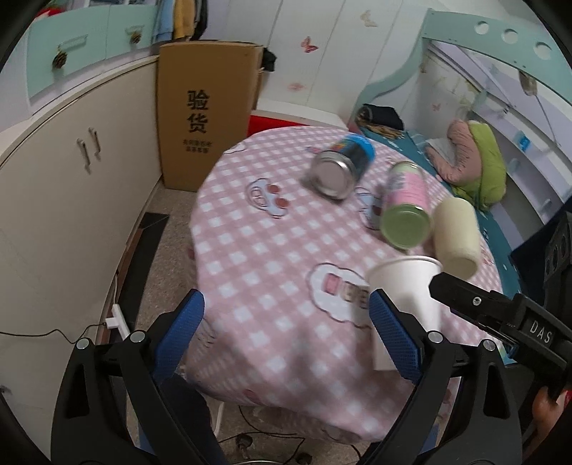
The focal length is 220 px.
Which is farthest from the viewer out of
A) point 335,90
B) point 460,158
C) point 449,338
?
point 335,90

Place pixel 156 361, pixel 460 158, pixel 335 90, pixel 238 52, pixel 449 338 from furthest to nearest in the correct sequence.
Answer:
pixel 335 90 > pixel 460 158 > pixel 238 52 > pixel 449 338 > pixel 156 361

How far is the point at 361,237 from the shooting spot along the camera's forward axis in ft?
0.820

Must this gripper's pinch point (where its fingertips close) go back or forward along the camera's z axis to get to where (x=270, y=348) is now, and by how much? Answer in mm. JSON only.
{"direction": "forward", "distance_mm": 18}

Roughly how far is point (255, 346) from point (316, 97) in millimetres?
1703

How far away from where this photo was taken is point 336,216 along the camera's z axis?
0.263m

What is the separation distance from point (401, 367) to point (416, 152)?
1736 mm

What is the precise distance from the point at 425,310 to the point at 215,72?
0.979 meters

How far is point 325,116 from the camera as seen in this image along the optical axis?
4.629 ft

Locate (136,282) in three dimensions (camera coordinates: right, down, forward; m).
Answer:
(-0.645, 0.226, 0.762)

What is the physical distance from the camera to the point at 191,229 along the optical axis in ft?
0.675

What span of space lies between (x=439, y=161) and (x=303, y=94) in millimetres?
1123

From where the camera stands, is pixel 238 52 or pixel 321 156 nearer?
pixel 321 156

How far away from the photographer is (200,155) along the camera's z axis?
1002 millimetres

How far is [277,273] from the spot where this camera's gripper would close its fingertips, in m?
0.064

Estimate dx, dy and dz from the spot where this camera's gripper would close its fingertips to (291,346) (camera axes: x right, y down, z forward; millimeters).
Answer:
(4, 55, 23)

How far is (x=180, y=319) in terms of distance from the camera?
8.3 cm

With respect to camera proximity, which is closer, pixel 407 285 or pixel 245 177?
pixel 407 285

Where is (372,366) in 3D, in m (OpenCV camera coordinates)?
(0.074, 0.117, 0.152)

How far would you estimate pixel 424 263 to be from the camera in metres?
0.147

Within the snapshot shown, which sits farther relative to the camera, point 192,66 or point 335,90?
point 335,90

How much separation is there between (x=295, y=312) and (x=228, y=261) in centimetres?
7.3

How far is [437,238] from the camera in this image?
24.5 centimetres

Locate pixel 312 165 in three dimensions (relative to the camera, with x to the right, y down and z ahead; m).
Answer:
(0.032, -0.080, 0.261)

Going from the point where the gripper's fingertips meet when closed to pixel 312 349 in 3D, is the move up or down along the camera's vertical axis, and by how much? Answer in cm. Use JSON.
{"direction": "down", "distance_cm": 6.0}

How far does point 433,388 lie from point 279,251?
17.8 cm

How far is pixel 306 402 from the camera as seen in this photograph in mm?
124
